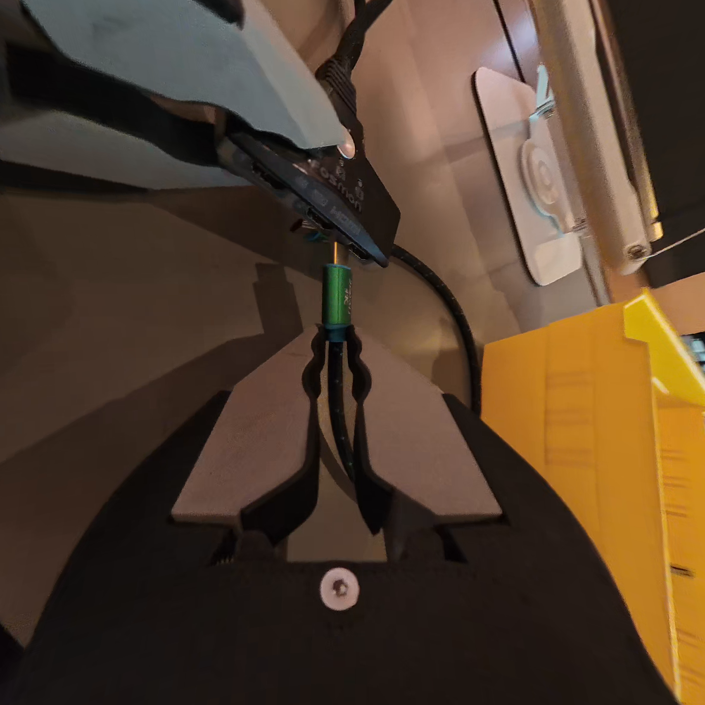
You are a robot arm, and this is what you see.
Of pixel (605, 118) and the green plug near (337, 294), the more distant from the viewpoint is pixel (605, 118).
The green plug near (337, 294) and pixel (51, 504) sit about 4.9 inches from each other.
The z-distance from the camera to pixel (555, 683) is 1.6 inches.
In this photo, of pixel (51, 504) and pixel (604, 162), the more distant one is pixel (604, 162).
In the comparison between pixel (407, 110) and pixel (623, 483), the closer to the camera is pixel (623, 483).
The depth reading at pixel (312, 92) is 4.2 inches.
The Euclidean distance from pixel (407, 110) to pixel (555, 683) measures 12.4 inches.
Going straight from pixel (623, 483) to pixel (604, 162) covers 8.4 inches.
